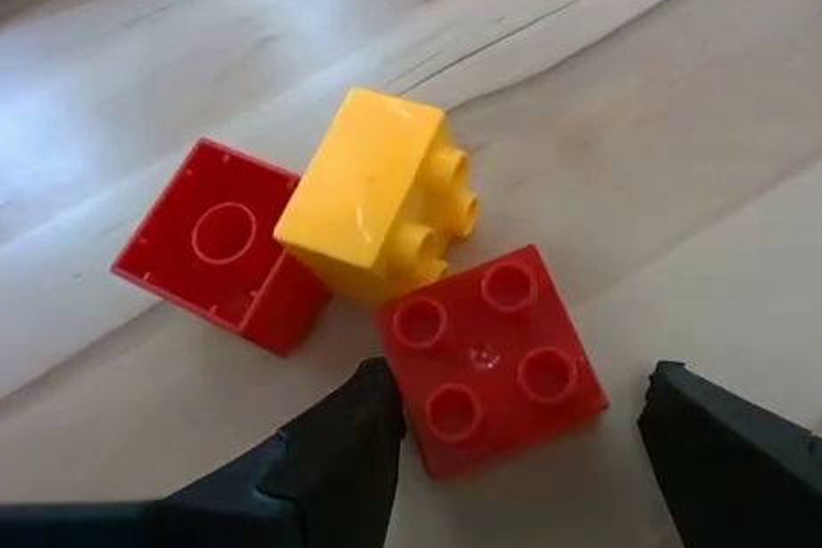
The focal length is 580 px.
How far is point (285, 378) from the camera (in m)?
0.117
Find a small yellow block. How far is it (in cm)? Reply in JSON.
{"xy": [381, 207], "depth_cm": 9.1}
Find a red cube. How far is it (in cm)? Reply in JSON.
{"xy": [491, 367], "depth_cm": 9.4}
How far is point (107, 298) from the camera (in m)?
0.129
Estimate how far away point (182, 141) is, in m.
0.141
